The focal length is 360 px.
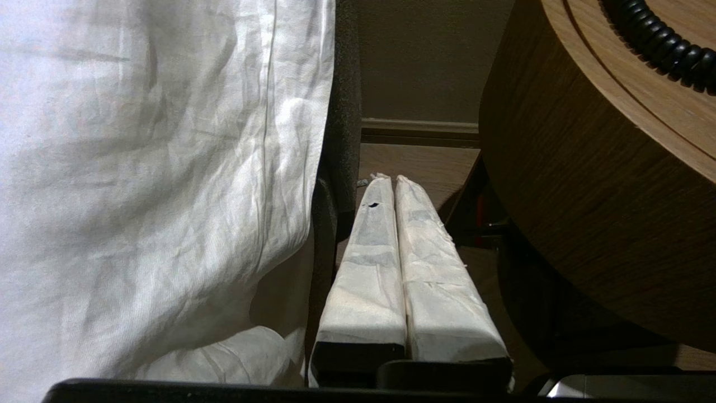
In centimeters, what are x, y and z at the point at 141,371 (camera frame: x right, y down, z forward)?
(-8.4, 6.2, 13.8)

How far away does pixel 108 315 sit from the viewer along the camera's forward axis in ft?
0.416

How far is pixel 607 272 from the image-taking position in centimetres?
25.9

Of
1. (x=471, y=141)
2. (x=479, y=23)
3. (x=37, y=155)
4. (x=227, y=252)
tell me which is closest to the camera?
(x=37, y=155)

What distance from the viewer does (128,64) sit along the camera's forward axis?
14.0 centimetres

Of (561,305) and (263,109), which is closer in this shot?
(263,109)

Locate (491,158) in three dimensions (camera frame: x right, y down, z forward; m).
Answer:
(0.120, -0.046, 0.334)

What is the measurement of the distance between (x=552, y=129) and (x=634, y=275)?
112 mm

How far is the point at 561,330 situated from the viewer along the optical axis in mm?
619

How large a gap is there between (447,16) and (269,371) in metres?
0.576

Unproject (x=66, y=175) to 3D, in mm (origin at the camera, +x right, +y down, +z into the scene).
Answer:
(-101, -12, 123)

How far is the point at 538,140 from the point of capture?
0.255 metres

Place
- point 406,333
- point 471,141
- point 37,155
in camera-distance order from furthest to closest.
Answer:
point 471,141 → point 37,155 → point 406,333

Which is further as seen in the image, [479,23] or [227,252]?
[479,23]

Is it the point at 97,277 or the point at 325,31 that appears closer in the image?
the point at 97,277

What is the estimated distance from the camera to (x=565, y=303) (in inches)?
24.58

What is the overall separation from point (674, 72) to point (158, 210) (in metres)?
0.272

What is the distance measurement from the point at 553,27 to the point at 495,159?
0.126m

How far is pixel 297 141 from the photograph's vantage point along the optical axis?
22.2 cm

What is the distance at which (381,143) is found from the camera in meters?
0.942

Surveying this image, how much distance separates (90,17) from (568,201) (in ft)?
0.913

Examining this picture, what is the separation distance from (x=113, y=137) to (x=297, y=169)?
0.102 metres

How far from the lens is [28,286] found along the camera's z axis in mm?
114
